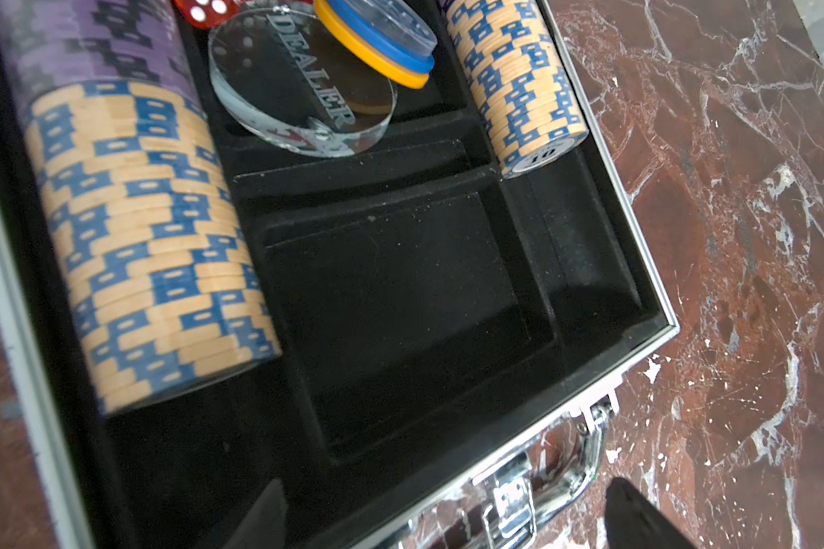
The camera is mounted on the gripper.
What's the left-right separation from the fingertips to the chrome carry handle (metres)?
0.026 m to the right
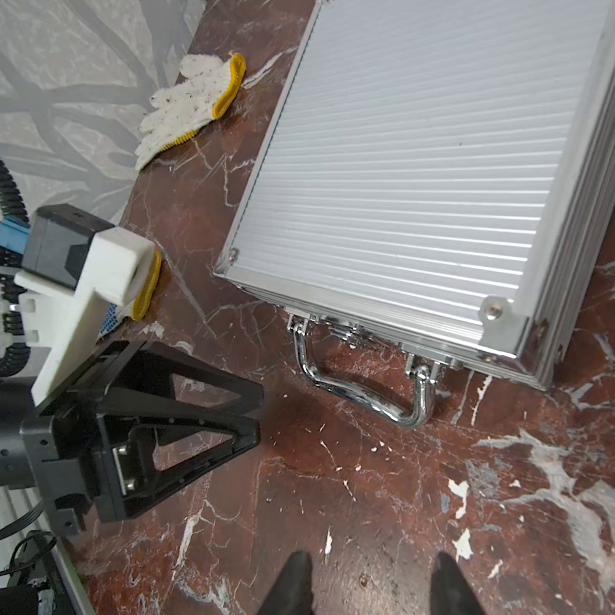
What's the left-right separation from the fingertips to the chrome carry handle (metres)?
0.021 m to the right
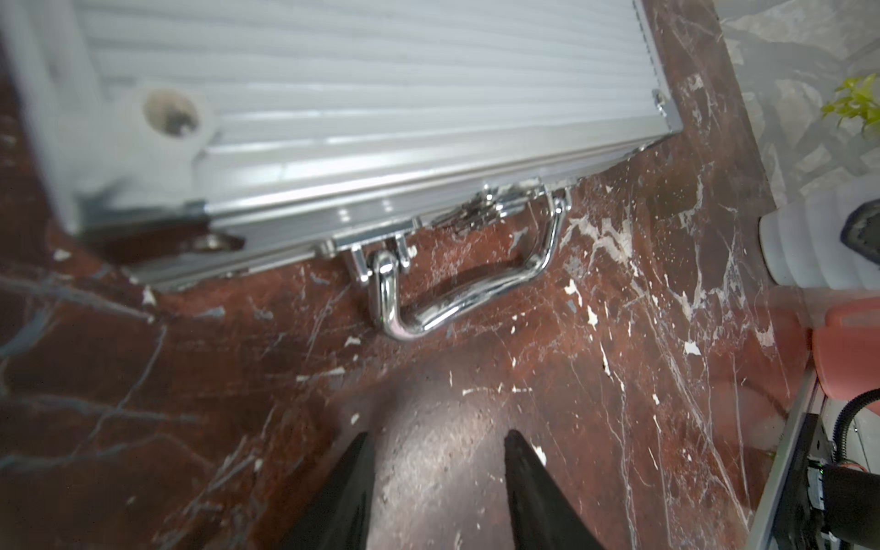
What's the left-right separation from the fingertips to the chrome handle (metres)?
0.012 m to the right
